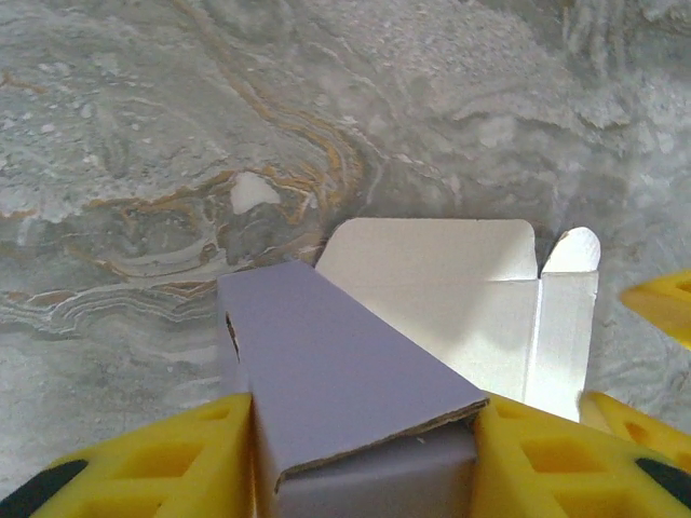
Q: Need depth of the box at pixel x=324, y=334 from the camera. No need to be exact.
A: 11 cm
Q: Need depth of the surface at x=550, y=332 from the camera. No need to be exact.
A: 26 cm
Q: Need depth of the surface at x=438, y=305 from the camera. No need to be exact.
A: 23 cm
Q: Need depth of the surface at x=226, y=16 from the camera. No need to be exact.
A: 18 cm
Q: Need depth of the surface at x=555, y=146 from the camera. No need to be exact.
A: 24 cm
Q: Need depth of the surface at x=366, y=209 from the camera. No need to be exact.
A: 21 cm
